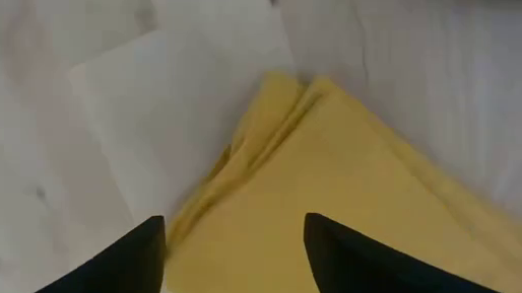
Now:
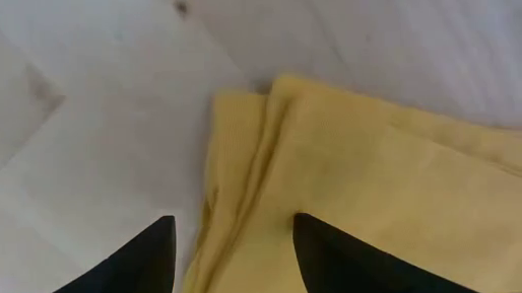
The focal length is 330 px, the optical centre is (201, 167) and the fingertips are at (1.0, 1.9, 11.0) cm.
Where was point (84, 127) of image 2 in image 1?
[163, 55]
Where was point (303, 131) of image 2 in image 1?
[319, 122]
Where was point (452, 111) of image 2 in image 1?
[429, 154]
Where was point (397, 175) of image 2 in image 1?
[371, 186]
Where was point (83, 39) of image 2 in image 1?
out of view
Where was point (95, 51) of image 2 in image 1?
[199, 4]
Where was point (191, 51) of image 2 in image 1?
[265, 33]
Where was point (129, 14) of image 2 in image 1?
out of view
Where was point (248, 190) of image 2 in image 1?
[266, 149]
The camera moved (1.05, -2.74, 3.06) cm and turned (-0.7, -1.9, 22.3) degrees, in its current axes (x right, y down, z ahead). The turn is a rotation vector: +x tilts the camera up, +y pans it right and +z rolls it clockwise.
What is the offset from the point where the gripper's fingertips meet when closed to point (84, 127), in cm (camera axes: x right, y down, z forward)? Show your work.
Match in image 1: (163, 55)
Lens distortion: small
Without the rotation = (163, 55) rotated by (0.7, 1.9, -22.3) degrees = (133, 72)
Disparity in y = 72 - 127 = -55 px
Pixels from centre = 72 - 167 = -95 px
Depth = (focal length * move down - pixels from centre * move ahead) / disparity = (330 * (-2.74) - (-95) * 3.06) / (-55) = (-904.2 - (-290.7)) / (-55) = -613.5 / (-55) = 11.2 cm
Right of the camera = (x - centre x) * depth / focal length = (84 - 201) * 11.2 / 330 = -4.0 cm
Down from the camera = (y - centre y) * depth / focal length = (127 - 167) * 11.2 / 330 = -1.4 cm
From the fingertips = (right, down, depth) - fingertips = (-4.0, -1.4, 11.2) - (1.0, 1.9, 11.0) = (-5.0, -3.3, 0.2) cm
Would closing now pinch that exact spot? no
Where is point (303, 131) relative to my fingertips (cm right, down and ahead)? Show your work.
Match in image 1: (319, 122)
Lens distortion: small
Without the rotation = (319, 122) rotated by (0.7, 1.9, -22.3) degrees = (304, 73)
Disparity in y = 73 - 131 = -58 px
Pixels from centre = 73 - 167 = -94 px
Depth = (focal length * move down - pixels from centre * move ahead) / disparity = (330 * (-2.74) - (-94) * 3.06) / (-58) = (-904.2 - (-287.64)) / (-58) = -616.56 / (-58) = 10.6 cm
Right of the camera = (x - centre x) * depth / focal length = (303 - 201) * 10.6 / 330 = 3.3 cm
Down from the camera = (y - centre y) * depth / focal length = (131 - 167) * 10.6 / 330 = -1.2 cm
From the fingertips = (right, down, depth) - fingertips = (3.3, -1.2, 10.6) - (1.0, 1.9, 11.0) = (2.3, -3.1, -0.4) cm
Would closing now pinch that exact spot? no
